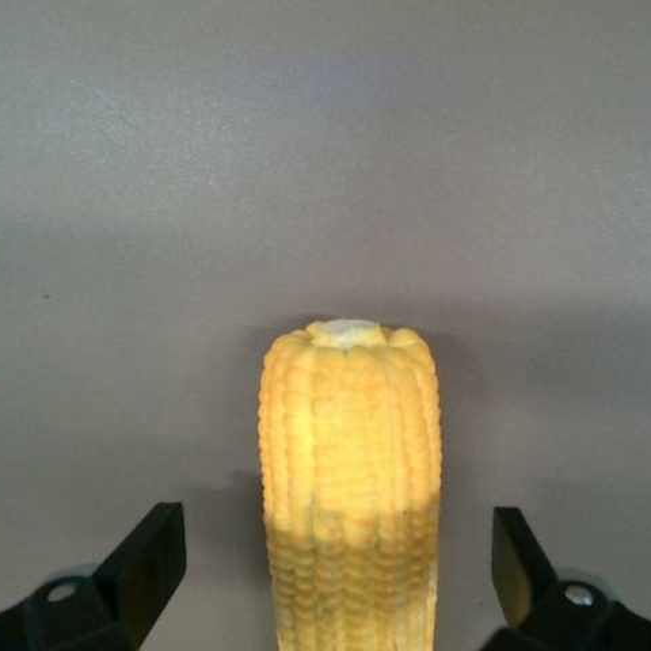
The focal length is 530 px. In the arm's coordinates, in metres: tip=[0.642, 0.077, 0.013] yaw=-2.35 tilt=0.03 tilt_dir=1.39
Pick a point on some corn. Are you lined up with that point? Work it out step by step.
Corn: pixel (349, 389)
Going straight down, the gripper lands at: (343, 518)
Gap right in the image ≈ 0.005 m
Gap up in the image ≈ 0.050 m
Image right, in the arm's axes = (cos(yaw), sin(yaw)) = (cos(-2.35), sin(-2.35)) = (-0.703, -0.711)
Image up, in the arm's axes = (-sin(yaw), cos(yaw)) = (0.711, -0.703)
Move = gap right × image right + gap up × image up = 0.005 × (-0.703, -0.711) + 0.050 × (0.711, -0.703) = (0.032, -0.039) m
Target = tip + move = (0.642, 0.077) + (0.032, -0.039) = (0.674, 0.038) m
Length of the move = √(0.032² + (-0.039)²) = 0.050 m
Lined up (within 0.02 m)? 0.050 ≥ 0.02, so no
